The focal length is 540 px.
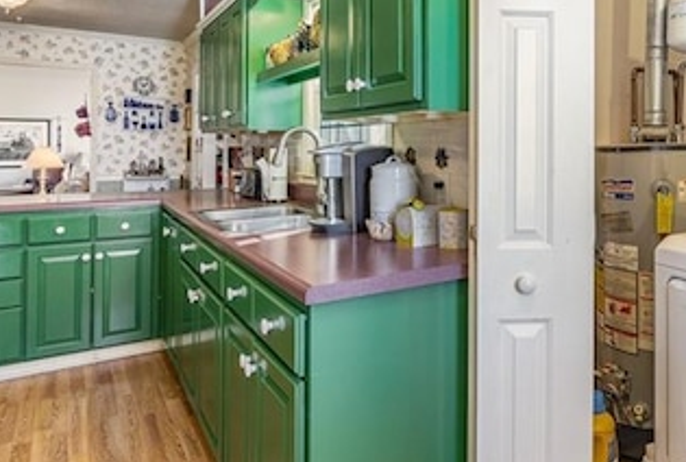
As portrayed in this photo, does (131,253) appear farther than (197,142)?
No

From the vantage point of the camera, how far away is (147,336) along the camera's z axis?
3.75 meters

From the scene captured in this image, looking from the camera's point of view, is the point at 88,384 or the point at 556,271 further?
the point at 88,384

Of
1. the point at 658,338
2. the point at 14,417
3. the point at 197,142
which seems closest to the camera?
the point at 658,338

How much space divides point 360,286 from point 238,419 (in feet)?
2.70

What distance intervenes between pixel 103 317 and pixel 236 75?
1.60m

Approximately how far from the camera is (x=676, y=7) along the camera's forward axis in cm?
178

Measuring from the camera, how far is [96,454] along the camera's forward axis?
261 centimetres

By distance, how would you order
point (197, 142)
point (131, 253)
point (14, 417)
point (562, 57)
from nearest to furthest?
point (562, 57), point (14, 417), point (131, 253), point (197, 142)

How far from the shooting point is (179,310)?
2986 mm

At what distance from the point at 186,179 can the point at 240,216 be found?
305cm

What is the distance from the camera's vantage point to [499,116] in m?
1.28

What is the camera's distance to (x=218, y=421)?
2.20 m

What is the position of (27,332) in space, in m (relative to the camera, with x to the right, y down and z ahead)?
(-1.66, 0.49, 3.49)

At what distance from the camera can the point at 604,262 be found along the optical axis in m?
1.96

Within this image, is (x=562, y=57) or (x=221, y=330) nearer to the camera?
(x=562, y=57)

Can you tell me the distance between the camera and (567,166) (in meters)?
1.29

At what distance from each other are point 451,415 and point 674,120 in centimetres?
160

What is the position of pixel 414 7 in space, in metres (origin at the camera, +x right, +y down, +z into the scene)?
(0.20, -0.62, 1.41)

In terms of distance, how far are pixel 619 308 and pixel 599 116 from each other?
87 centimetres

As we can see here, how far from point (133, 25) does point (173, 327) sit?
142 inches

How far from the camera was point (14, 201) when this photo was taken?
3.39 metres

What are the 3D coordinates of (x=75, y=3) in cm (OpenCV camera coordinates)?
(-219, -195, 479)
